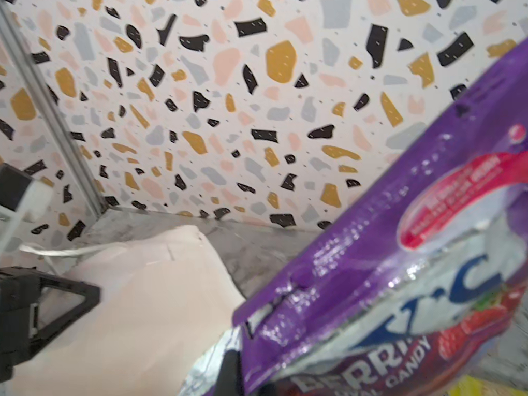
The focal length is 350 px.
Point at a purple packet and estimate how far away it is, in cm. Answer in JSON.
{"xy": [387, 307], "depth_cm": 7.5}
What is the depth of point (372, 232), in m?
0.078
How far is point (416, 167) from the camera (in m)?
0.077
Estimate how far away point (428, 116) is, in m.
0.527
